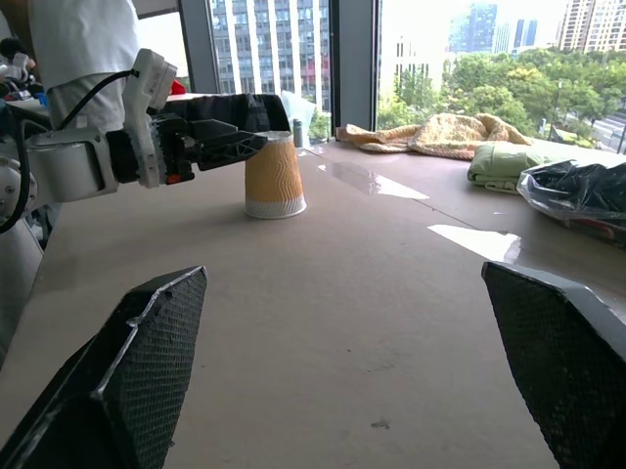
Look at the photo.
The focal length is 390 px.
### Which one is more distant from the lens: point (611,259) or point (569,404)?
Point (611,259).

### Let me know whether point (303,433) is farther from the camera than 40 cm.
No

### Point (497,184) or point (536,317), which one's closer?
Point (536,317) is nearer the lens.

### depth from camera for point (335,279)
Somewhere near 31.5 cm.

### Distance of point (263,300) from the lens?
Roughly 29.8 cm.

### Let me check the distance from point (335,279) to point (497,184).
It's about 25.1 cm.

